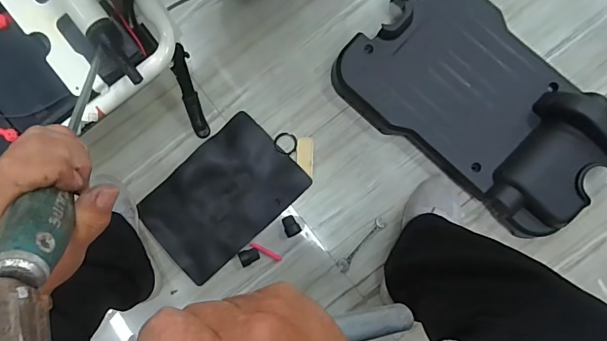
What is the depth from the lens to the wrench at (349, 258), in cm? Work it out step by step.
Edges: (384, 220), (339, 269)
Physical size parallel to the image plane ≈ 12.2 cm
Apparent size = √((384 − 339)² + (269 − 220)²) = 67 px
Focal length ≈ 410 px
Distance = focal length × physical size ÷ apparent size = 410 × 12.2 ÷ 67 = 74.7 cm
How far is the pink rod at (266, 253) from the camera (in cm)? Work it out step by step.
Edges: (250, 244), (281, 260)
Physical size parallel to the image plane ≈ 6.7 cm
Apparent size = √((281 − 250)² + (260 − 244)²) = 35 px
Distance = focal length × physical size ÷ apparent size = 410 × 6.7 ÷ 35 = 78.5 cm
